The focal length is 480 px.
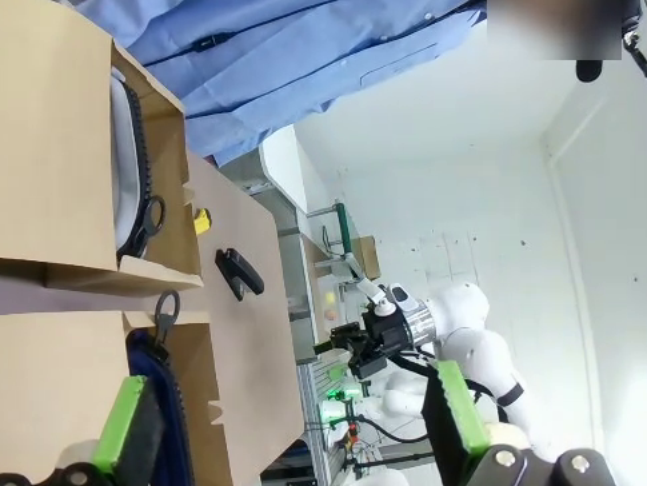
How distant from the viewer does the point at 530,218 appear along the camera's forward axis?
3780 millimetres

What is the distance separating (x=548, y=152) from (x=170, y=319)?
4121mm

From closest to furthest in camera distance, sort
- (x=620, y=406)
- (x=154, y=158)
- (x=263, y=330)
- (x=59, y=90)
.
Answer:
(x=59, y=90) → (x=154, y=158) → (x=263, y=330) → (x=620, y=406)

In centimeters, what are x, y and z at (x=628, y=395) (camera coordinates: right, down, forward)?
(224.8, 109.2, 292.6)

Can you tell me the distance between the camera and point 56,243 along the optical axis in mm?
313

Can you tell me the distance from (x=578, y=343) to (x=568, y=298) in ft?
1.24

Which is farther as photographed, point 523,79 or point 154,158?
point 523,79

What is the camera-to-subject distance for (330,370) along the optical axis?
8.232 ft

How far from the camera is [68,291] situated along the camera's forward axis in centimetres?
42.9

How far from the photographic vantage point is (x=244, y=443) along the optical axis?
2.551ft

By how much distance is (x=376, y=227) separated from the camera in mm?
3927

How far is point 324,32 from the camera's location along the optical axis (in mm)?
706

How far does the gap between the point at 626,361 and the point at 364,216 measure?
2.37 meters

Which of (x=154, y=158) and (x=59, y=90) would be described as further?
(x=154, y=158)

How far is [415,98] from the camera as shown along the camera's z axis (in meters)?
3.23

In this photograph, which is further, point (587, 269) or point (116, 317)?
point (587, 269)

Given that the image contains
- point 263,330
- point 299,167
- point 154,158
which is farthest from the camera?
point 299,167

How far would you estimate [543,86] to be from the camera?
125.86 inches

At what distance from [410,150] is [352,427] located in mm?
2350

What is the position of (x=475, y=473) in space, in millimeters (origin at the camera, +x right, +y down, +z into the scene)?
(33, 48, 91)

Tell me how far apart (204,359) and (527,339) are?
356.3 cm

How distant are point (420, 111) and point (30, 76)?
3.32m

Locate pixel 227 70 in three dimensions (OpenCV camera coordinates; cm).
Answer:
(-15.0, -27.6, 72.8)
